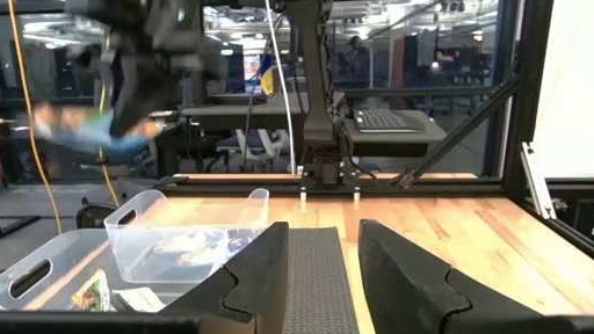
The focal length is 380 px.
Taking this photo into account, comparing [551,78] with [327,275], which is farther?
[551,78]

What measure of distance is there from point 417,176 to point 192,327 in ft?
2.595

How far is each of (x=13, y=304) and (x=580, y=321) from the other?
17.59 inches

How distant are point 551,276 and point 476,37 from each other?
3.565 meters

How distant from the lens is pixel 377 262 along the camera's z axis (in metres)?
0.092

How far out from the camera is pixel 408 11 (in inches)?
136.52

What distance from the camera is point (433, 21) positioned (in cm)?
348.6

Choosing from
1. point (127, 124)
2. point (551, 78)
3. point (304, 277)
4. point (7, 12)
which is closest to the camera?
point (127, 124)

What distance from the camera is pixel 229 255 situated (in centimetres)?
50.0

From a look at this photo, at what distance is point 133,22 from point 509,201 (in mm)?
736

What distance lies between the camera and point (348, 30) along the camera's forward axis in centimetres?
352.3

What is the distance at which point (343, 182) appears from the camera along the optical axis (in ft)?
2.604

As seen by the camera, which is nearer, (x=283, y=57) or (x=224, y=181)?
(x=224, y=181)

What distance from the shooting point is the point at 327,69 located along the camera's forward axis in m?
0.693

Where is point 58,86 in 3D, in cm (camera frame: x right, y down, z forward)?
(-230.4, -77.8, 355.8)

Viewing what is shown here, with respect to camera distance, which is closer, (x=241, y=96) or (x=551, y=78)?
(x=551, y=78)

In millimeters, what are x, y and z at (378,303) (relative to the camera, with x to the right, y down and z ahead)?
(20, 34, 93)

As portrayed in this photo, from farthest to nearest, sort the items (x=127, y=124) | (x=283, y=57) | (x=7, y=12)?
(x=7, y=12) > (x=283, y=57) > (x=127, y=124)

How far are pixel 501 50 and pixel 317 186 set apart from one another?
3492 mm

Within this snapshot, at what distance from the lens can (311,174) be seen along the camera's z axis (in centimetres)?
82.9

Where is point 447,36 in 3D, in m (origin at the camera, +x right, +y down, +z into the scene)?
(1.391, -1.209, 3.511)

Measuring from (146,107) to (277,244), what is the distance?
322mm

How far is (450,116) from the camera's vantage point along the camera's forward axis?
3669 millimetres
